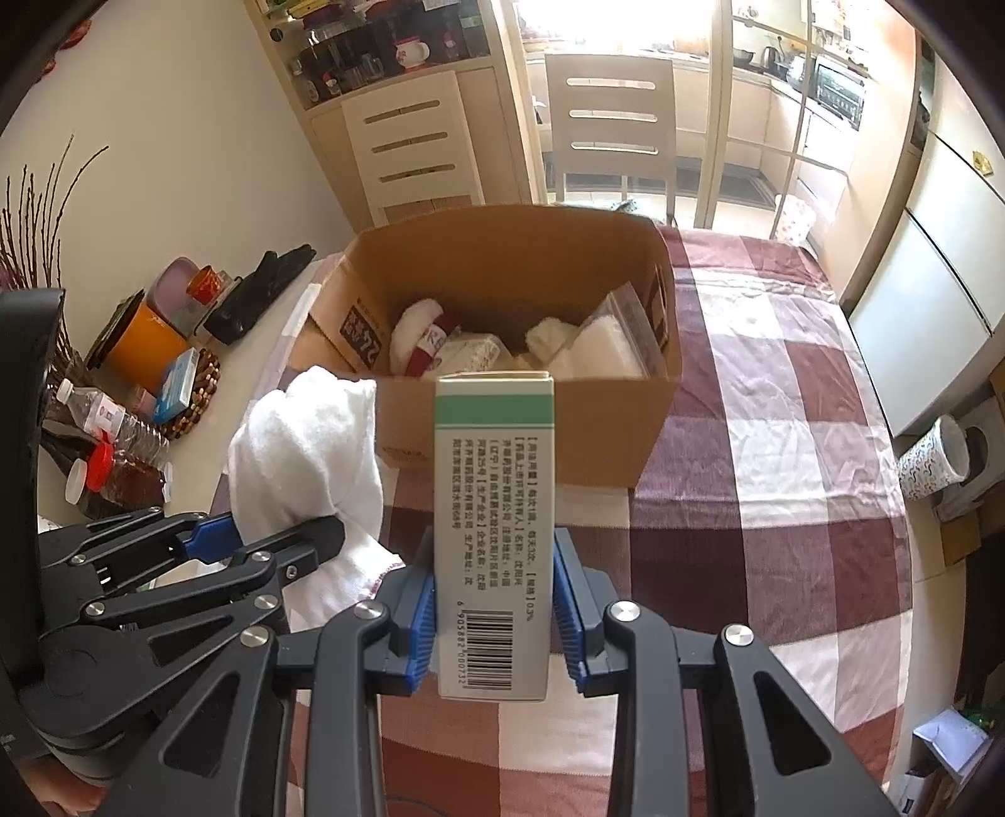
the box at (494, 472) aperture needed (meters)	0.029
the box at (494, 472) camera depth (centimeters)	9.3
